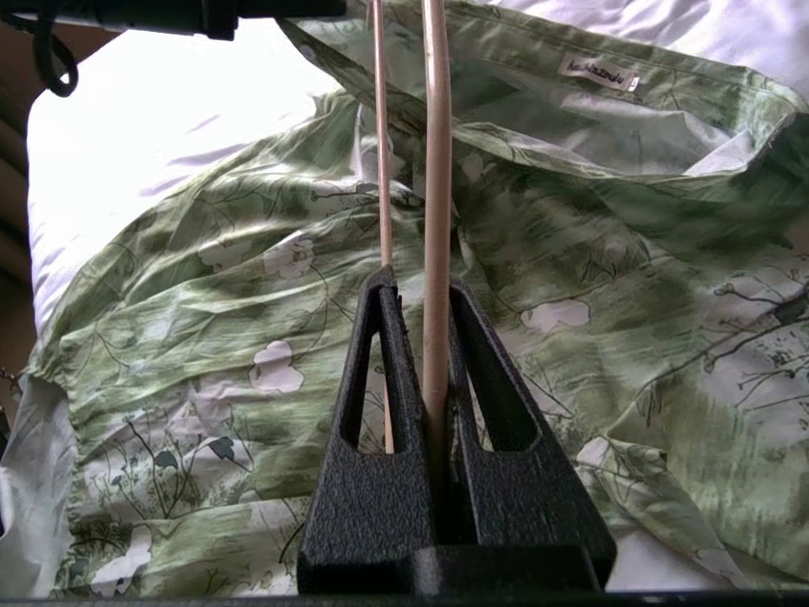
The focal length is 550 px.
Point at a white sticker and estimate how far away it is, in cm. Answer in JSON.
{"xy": [597, 70], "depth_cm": 37.1}
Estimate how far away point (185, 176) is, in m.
0.564
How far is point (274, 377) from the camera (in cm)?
40.1
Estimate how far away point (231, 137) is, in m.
0.578
